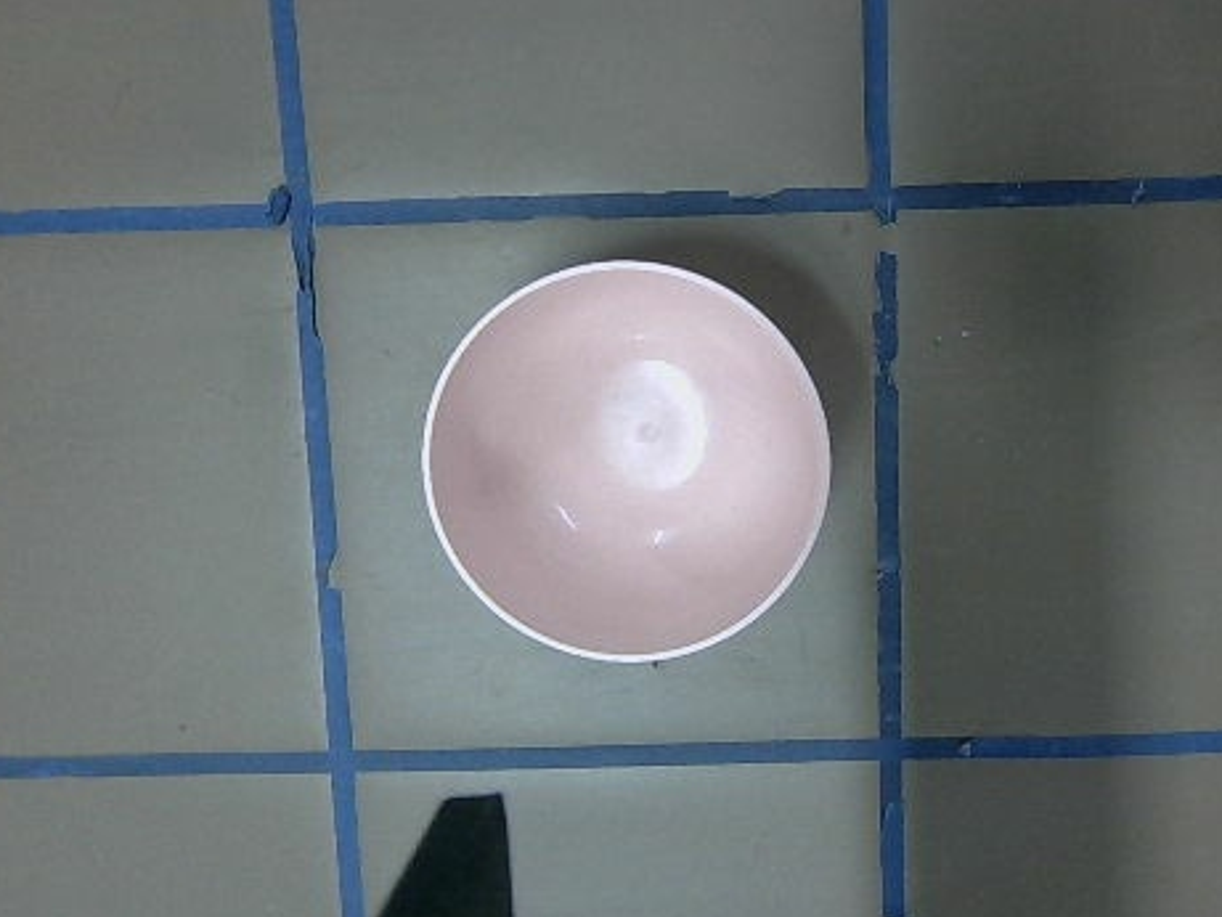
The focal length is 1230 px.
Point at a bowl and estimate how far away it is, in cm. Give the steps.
Location: (626, 438)
Endpoints: (425, 462), (828, 462)
Size in pixels = 828 - 425 = 403 px
Physical size ≈ 15.4 cm
Depth = focal length × physical size / size in pixels = 1230 × 15.4 / 403 = 47.0 cm
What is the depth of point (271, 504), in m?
0.523
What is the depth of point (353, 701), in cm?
53.4
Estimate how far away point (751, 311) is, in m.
0.449
